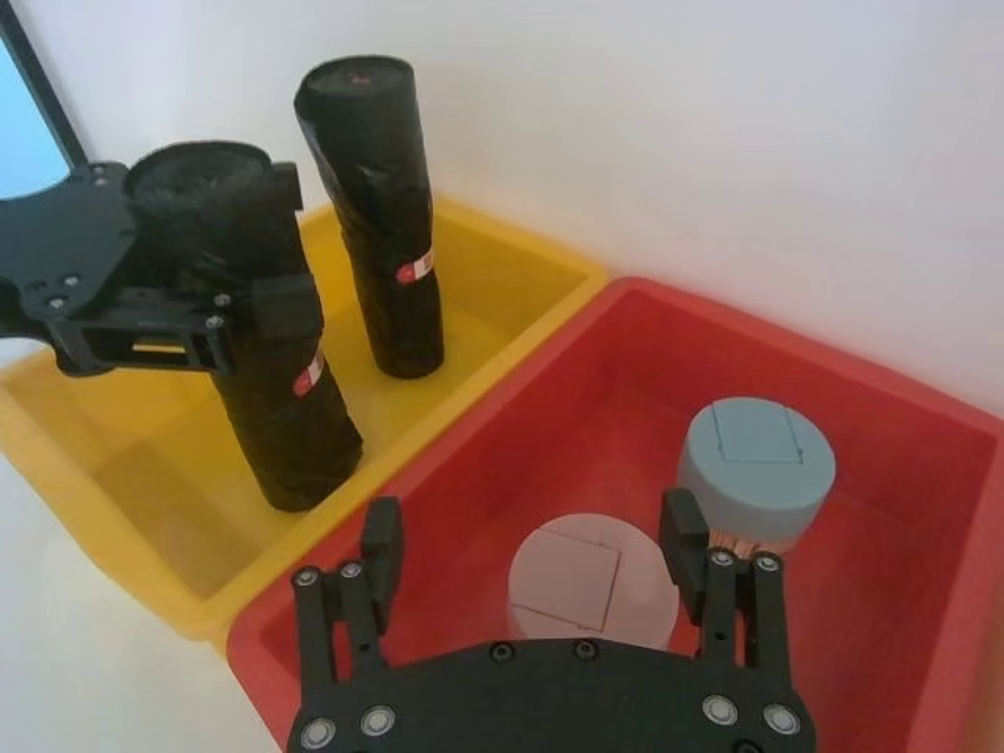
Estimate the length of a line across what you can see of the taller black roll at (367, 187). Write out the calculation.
Physical size ≈ 16.0 cm
Endpoints: (349, 59), (394, 376)
Size in the image = √((394 - 349)² + (376 - 59)²) = 320 px
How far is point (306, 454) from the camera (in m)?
0.265
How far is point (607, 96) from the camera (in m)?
0.282
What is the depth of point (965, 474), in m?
0.233
